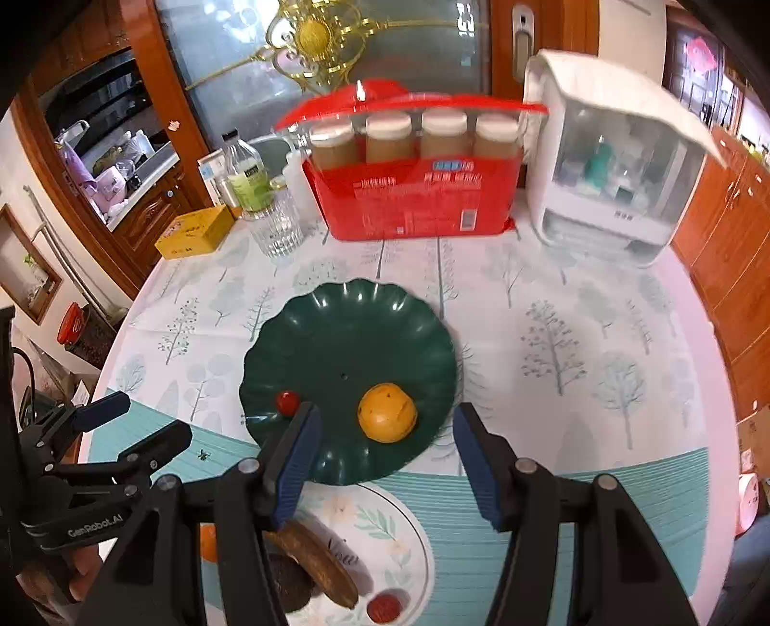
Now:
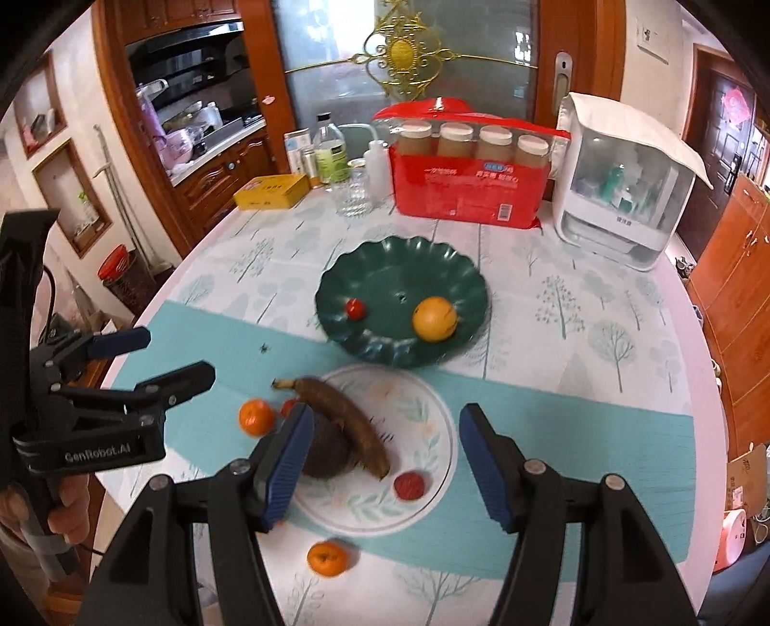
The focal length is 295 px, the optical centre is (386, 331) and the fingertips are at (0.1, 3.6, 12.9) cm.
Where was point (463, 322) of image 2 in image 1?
[425, 406]
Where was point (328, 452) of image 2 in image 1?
[287, 597]
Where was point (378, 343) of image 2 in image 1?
[320, 458]
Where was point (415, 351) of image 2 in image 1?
[368, 461]
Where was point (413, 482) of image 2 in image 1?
[387, 604]
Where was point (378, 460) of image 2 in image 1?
[343, 597]
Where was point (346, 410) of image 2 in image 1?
[297, 544]
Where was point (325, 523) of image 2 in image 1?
out of view
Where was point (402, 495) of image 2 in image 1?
[378, 619]
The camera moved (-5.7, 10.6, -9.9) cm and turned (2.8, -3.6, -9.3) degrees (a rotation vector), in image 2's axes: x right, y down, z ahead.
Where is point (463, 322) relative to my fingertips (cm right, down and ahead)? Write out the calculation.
Match in image 1: (425, 406)
Lens distortion: small
Without the rotation = (425, 406) rotated by (-2.8, 3.6, 9.3) degrees = (430, 429)
Disparity in y = 429 - 322 = 107 px
Pixels from centre = 429 - 331 = 98 px
Depth = (focal length * move down - pixels from centre * move ahead) / disparity = (295 * 10.6 - 98 * (-9.9)) / 107 = (3127 - (-970.2)) / 107 = 4097.2 / 107 = 38.3 cm
Right of the camera: about 10.3 cm
Down from the camera: about -1.1 cm
Offset = (right, down, depth) - fingertips = (10.3, -1.1, 38.3) - (0.1, 3.6, 12.9) = (10.2, -4.7, 25.4) cm
If I closed now, would that point be between the fingertips? no
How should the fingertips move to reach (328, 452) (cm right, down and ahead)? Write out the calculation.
Match in image 1: (287, 597)
Lens distortion: too large to triangulate
Depth: about 25.9 cm
Right of the camera: about -5.4 cm
Down from the camera: about 11.5 cm
Offset = (right, down, depth) - fingertips = (-5.4, 11.5, 25.9) - (0.1, 3.6, 12.9) = (-5.5, 7.9, 13.0) cm
If I closed now, would that point be between the fingertips? no
